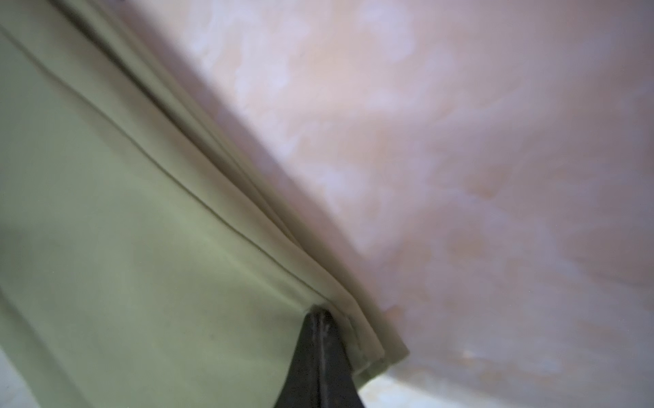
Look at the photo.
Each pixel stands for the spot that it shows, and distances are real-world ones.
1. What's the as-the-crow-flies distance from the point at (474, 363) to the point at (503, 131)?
Best guess: 81 millimetres.
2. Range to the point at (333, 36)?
It's about 92 millimetres away.
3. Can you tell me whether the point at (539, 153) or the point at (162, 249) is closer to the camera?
Closer: the point at (539, 153)
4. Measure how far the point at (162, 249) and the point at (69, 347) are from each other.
Approximately 89 millimetres.
